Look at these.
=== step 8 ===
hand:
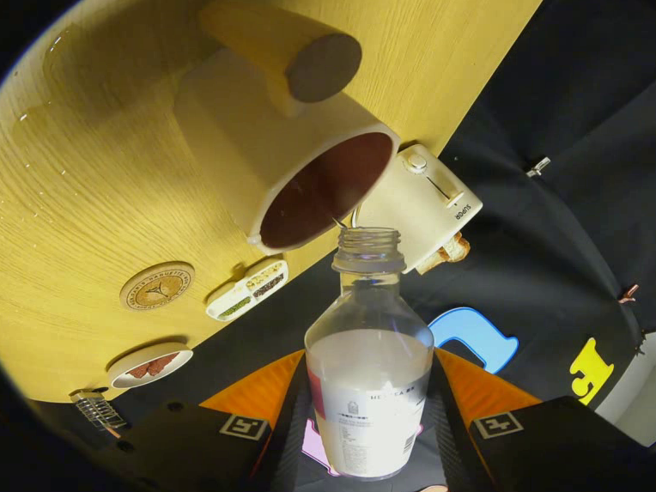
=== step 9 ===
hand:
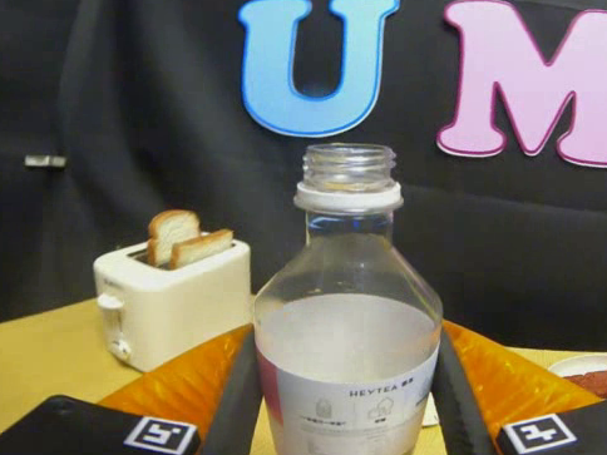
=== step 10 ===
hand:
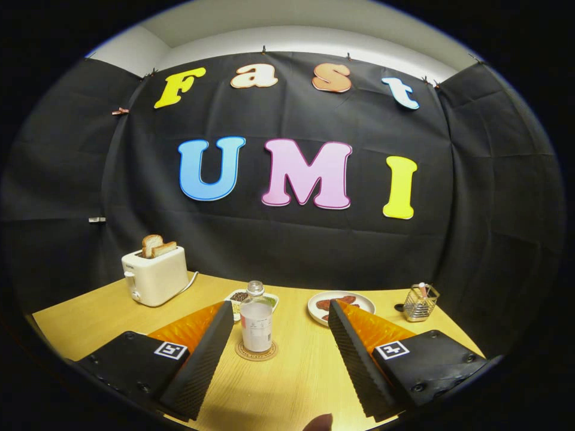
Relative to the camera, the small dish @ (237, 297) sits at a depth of forty-nine centimetres.
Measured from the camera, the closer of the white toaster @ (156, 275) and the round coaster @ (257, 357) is the round coaster.
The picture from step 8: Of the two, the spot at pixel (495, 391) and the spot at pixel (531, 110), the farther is the spot at pixel (531, 110).
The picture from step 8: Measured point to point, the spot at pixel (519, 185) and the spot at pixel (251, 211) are one hundred ten centimetres apart.
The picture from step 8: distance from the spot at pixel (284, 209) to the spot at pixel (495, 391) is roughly fourteen centimetres
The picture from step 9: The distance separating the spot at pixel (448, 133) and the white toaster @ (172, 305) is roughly forty-nine centimetres.
